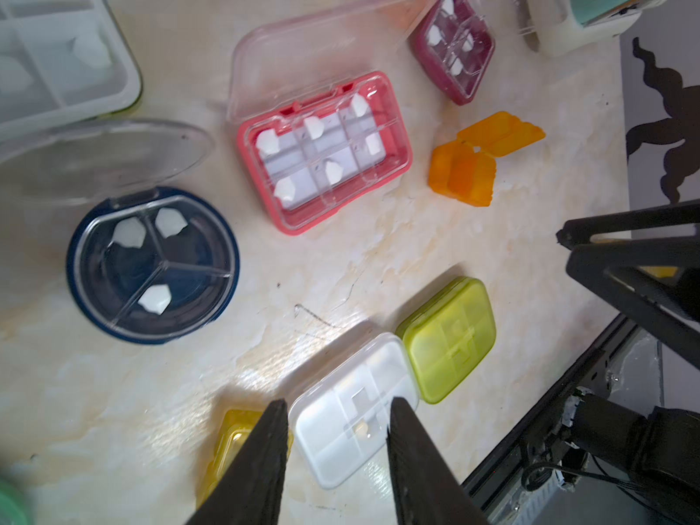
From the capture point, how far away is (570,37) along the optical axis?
0.292 meters

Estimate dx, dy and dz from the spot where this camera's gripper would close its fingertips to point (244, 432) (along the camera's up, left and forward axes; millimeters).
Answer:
(-45, 57, 75)

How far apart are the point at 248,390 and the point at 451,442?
21.1 centimetres

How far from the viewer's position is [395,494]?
8.9 centimetres

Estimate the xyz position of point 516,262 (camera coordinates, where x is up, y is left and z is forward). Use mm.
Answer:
(1, -177, 324)

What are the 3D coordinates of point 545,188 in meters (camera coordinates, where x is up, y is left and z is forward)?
(0.078, -0.219, 0.342)

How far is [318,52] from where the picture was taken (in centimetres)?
19.1

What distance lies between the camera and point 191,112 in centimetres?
15.5

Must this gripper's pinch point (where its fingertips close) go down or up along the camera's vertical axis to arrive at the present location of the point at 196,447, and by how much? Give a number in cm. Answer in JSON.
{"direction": "down", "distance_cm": 5.4}

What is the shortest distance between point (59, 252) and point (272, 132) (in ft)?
0.395

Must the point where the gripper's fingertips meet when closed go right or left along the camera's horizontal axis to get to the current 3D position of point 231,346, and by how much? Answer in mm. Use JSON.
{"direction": "left", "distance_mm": 67}

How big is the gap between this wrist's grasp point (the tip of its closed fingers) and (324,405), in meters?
0.105

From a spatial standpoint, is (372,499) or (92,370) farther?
(372,499)

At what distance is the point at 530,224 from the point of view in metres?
0.332

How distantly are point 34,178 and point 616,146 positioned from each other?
1.973 ft

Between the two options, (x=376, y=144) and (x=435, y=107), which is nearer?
(x=376, y=144)

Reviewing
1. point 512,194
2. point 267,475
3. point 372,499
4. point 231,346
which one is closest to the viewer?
point 267,475

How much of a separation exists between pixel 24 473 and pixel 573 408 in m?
0.491

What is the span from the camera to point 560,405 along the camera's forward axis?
0.373m

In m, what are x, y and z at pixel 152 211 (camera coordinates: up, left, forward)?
(0.024, 0.097, 0.138)

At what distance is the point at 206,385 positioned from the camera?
0.171 meters

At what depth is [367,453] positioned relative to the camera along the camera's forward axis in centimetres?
21.2

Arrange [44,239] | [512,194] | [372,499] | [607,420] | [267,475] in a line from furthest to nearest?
[607,420]
[512,194]
[372,499]
[44,239]
[267,475]

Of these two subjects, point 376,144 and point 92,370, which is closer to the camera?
point 92,370

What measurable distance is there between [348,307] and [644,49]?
0.594 meters

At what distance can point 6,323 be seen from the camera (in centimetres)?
12.4

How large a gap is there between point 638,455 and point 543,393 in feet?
0.294
